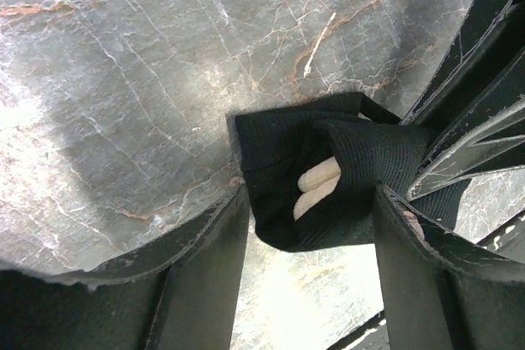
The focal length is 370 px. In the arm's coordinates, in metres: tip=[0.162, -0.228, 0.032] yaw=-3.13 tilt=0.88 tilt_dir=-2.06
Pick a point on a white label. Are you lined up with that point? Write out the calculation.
White label: at (317, 185)
Going straight down, the gripper lands at: (309, 193)
Error right in the picture ≈ 0.002 m
Error up in the picture ≈ 0.003 m
Picture right, in the arm's axes = (cos(yaw), sin(yaw)) = (cos(-3.13), sin(-3.13)) = (-1.000, -0.012)
Picture up, in the arm's axes = (-sin(yaw), cos(yaw)) = (0.012, -1.000)
Move = error right × picture right + error up × picture up = 0.002 × (-1.000, -0.012) + 0.003 × (0.012, -1.000) = (-0.002, -0.003) m
Target = tip + move = (0.162, -0.228) + (-0.002, -0.003) = (0.160, -0.231) m
Length of the move = √((-0.002)² + (-0.003)²) = 0.004 m
Lined up (within 0.02 m)? 0.004 < 0.02, so yes
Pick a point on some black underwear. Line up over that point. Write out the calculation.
Black underwear: at (283, 147)
Going straight down, the gripper lands at: (309, 193)
Error right in the picture ≈ -0.004 m
Error up in the picture ≈ 0.017 m
Picture right, in the arm's axes = (cos(yaw), sin(yaw)) = (cos(-3.13), sin(-3.13)) = (-1.000, -0.012)
Picture up, in the arm's axes = (-sin(yaw), cos(yaw)) = (0.012, -1.000)
Move = error right × picture right + error up × picture up = -0.004 × (-1.000, -0.012) + 0.017 × (0.012, -1.000) = (0.004, -0.017) m
Target = tip + move = (0.162, -0.228) + (0.004, -0.017) = (0.166, -0.245) m
Length of the move = √(0.004² + (-0.017)²) = 0.017 m
Lined up to begin with (within 0.02 m)? 0.017 < 0.02, so yes
